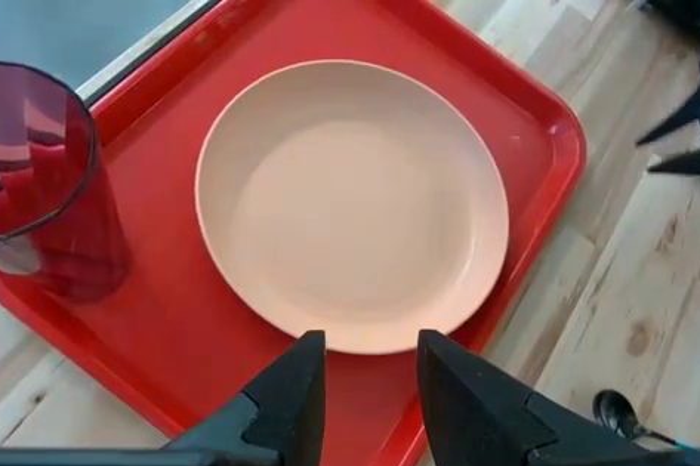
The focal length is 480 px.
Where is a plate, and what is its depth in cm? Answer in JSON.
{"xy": [351, 201], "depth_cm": 40.5}
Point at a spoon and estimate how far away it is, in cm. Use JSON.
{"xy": [614, 413], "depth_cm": 37.6}
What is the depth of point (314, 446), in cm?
8.6
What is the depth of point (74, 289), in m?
0.31
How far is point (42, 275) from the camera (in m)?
0.27
